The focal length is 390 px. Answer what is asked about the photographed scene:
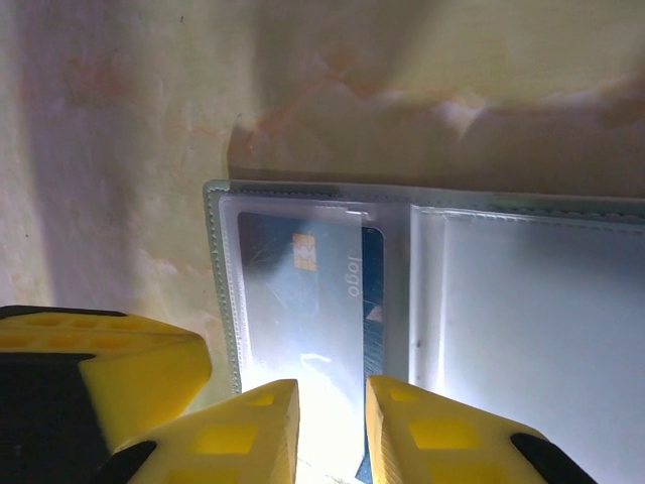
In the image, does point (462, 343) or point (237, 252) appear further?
point (237, 252)

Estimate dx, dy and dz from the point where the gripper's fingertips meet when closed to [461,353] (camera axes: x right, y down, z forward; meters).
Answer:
(0.031, -0.009, 0.003)

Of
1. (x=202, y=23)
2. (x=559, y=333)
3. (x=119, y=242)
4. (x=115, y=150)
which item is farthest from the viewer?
(x=119, y=242)

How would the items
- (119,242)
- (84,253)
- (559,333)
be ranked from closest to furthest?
(559,333)
(119,242)
(84,253)

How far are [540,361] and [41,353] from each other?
12.3 centimetres

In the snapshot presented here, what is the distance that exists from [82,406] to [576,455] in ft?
0.39

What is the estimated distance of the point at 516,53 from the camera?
0.268 feet

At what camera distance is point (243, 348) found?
0.491ft

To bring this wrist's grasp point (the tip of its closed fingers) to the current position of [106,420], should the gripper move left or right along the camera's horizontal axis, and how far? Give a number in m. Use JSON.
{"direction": "left", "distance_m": 0.059}

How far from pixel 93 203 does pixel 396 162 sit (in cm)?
19.4

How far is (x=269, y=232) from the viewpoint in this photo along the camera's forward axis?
0.12m

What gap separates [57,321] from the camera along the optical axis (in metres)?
0.13

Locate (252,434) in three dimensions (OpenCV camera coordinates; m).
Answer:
(-0.013, 0.034, 0.069)

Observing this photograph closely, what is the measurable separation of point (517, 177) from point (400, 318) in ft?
0.14

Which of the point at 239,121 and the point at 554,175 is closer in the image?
the point at 554,175

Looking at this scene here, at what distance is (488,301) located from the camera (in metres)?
0.09

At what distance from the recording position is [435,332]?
9.8 cm

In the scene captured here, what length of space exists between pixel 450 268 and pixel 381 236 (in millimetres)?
19

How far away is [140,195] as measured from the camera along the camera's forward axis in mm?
189

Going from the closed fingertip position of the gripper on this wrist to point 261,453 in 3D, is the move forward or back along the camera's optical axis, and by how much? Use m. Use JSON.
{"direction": "back", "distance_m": 0.033}

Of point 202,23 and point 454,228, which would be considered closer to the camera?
point 454,228

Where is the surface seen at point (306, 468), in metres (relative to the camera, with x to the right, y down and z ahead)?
(-0.007, 0.084, 0.145)

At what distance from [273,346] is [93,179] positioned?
0.15m

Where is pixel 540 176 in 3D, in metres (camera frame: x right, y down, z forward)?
(0.047, -0.014, 0.084)

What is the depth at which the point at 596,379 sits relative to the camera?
79 millimetres

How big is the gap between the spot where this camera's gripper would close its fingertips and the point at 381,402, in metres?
0.02

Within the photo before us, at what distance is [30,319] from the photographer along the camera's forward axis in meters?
0.13
